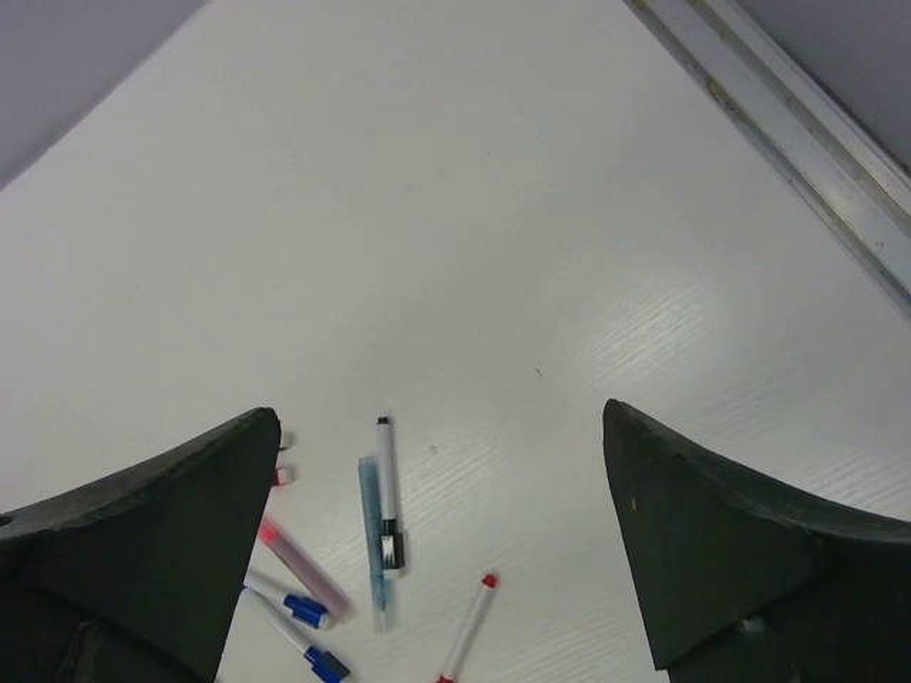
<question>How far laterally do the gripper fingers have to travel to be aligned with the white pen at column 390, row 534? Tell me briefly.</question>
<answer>0.041 meters left or so.</answer>
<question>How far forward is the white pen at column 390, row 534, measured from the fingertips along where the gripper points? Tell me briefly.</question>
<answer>About 0.068 meters along the axis.</answer>
